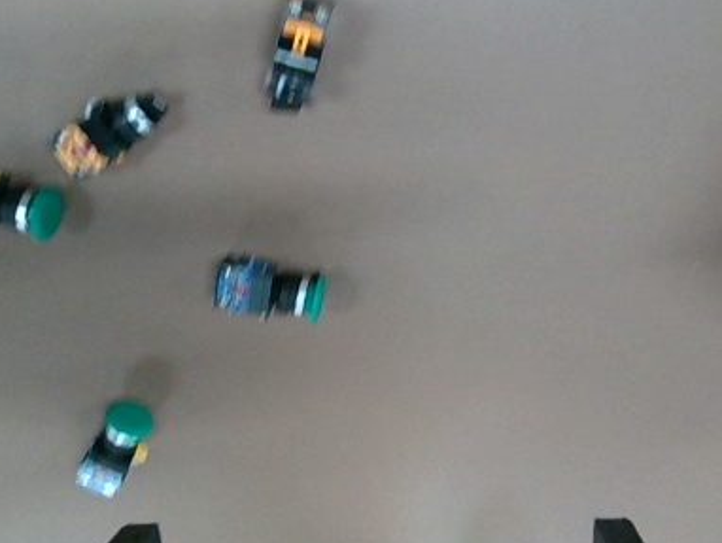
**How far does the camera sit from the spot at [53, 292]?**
58.3 cm

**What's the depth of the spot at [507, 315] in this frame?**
57.8 cm

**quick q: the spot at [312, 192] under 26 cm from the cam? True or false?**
False

